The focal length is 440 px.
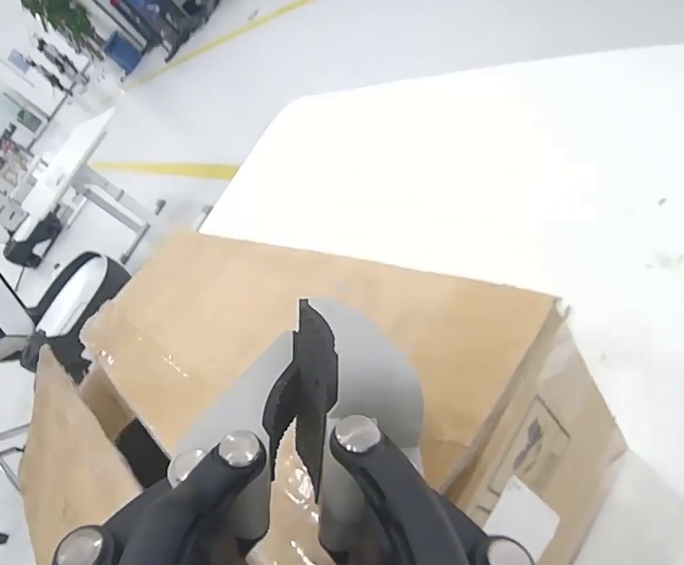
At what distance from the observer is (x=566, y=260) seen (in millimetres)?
316

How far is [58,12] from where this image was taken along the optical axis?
560.6 centimetres

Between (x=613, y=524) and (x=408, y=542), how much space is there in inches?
8.64

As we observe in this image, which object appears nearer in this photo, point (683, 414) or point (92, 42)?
point (683, 414)

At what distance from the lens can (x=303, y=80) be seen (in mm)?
2341

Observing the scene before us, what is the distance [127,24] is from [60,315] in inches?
206.97

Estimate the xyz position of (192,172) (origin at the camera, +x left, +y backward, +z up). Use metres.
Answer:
(0.941, -2.685, 0.676)

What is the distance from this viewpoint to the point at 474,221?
1.267 ft

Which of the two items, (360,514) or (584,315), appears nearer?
(360,514)

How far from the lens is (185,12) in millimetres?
4733

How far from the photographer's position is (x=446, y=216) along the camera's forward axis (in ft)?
1.343

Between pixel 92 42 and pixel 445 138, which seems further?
pixel 92 42

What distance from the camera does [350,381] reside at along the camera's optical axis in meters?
0.093

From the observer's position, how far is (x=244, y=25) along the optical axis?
3585 millimetres

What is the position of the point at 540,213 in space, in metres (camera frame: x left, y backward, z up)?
(-0.150, -0.350, 0.052)

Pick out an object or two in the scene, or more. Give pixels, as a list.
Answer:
- box (285, 298)

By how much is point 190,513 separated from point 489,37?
181.8 cm

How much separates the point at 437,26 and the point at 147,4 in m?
4.544
